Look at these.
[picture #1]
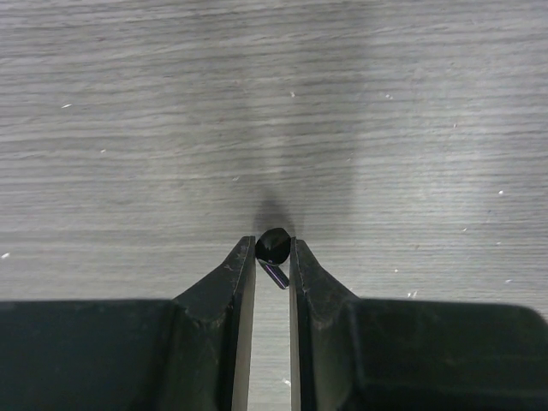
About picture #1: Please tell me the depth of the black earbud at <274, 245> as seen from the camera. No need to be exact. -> ~15 cm.
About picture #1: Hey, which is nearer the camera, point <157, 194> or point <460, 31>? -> Point <460, 31>.
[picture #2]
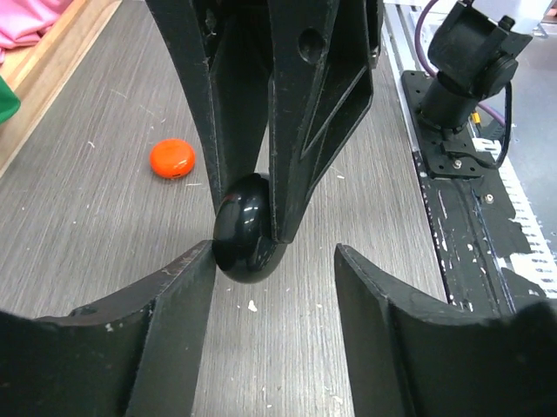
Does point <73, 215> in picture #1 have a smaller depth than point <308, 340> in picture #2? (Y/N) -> Y.
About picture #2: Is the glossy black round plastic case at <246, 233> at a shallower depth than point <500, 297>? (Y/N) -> Y.
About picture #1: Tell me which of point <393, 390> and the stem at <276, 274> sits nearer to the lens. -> Point <393, 390>.
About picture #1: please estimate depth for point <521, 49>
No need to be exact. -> ~12 cm.
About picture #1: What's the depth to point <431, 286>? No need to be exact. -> ~16 cm.
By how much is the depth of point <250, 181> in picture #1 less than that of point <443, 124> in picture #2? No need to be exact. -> 29 cm.
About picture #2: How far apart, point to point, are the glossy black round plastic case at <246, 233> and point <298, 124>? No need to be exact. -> ~5 cm.
